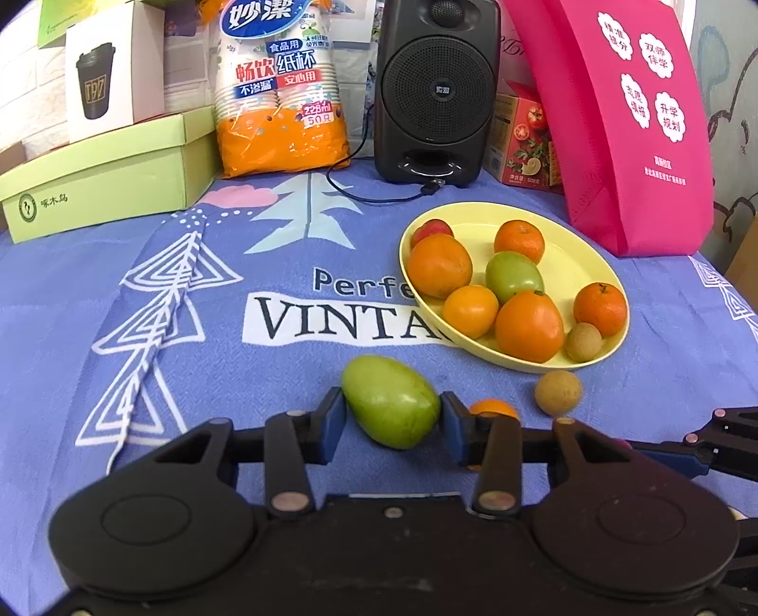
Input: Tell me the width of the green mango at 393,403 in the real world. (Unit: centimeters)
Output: 3.3
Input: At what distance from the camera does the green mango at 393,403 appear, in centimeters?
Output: 13.6
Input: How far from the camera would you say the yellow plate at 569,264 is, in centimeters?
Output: 29.1
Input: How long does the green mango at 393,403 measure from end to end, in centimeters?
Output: 4.6
